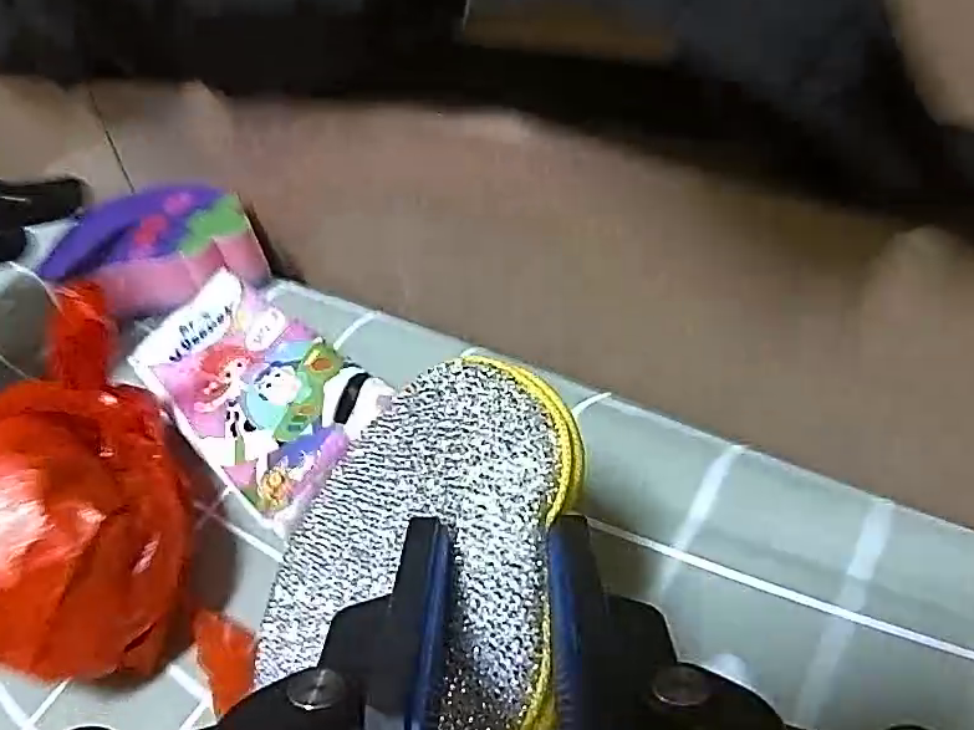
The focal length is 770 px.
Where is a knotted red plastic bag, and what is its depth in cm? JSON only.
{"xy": [56, 552], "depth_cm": 16.7}
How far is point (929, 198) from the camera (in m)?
0.145
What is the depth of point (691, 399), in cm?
23.0
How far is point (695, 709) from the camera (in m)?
0.071
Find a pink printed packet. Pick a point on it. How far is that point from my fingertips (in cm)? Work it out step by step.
Where the fingertips would meet: at (504, 553), depth: about 12.9 cm
Pink printed packet: at (270, 406), depth: about 23.5 cm
Forward = object depth - fingertip depth = 23.5 - 12.9 = 10.6 cm
Right of the fingertips: about -7.3 cm
Down from the fingertips: about -1.6 cm
Total distance = sqrt(forward^2 + right^2 + down^2) = sqrt(10.6^2 + (-7.3)^2 + (-1.6)^2) = 13.0 cm
